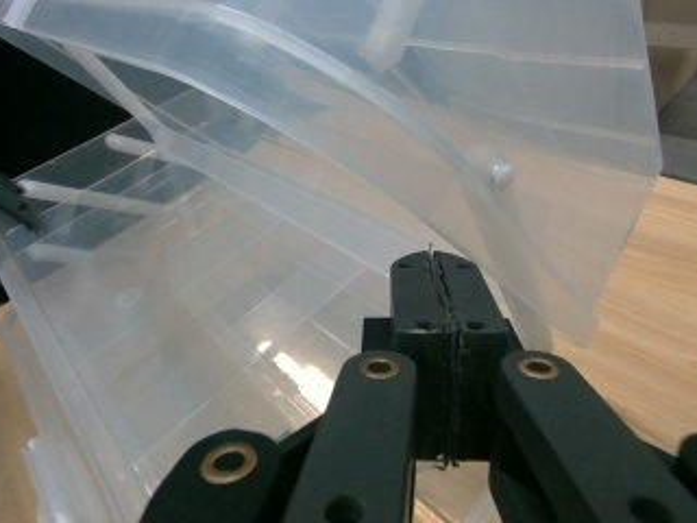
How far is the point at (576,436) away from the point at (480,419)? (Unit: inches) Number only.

1.1

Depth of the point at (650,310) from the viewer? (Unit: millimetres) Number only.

315

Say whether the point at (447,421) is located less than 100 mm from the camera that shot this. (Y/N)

Y

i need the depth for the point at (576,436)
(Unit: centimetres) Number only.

5.6

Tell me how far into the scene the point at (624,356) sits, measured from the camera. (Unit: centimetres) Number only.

29.5

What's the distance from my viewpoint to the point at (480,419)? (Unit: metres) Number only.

0.082

